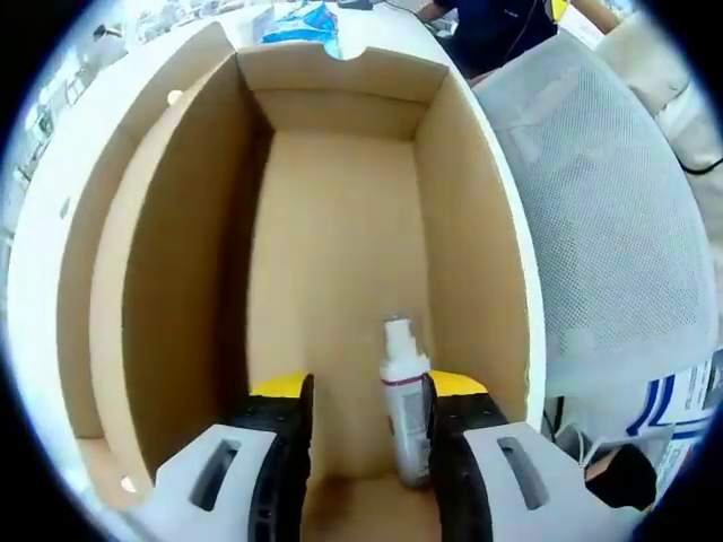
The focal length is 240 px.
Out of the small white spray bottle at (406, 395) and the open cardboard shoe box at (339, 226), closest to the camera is the small white spray bottle.
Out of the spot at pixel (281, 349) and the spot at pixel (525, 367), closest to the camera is the spot at pixel (525, 367).
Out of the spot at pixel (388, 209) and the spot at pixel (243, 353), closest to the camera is the spot at pixel (243, 353).
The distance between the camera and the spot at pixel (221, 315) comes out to one hundred twenty-nine millimetres.
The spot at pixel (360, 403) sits one hundred forty millimetres from the camera.
